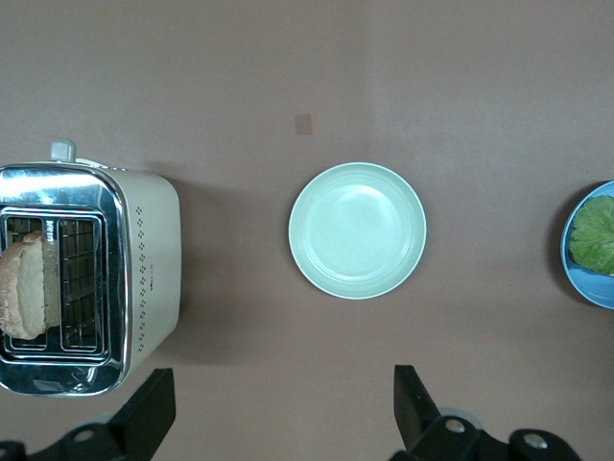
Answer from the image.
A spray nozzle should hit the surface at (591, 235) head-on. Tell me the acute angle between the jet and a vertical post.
24 degrees
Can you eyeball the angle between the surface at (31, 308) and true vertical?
0 degrees
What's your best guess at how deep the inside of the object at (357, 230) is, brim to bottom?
1.4 cm
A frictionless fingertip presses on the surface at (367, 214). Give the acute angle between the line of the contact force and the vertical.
1 degree
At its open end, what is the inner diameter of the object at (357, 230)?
18.5 cm
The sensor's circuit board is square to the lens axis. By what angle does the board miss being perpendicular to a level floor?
84 degrees
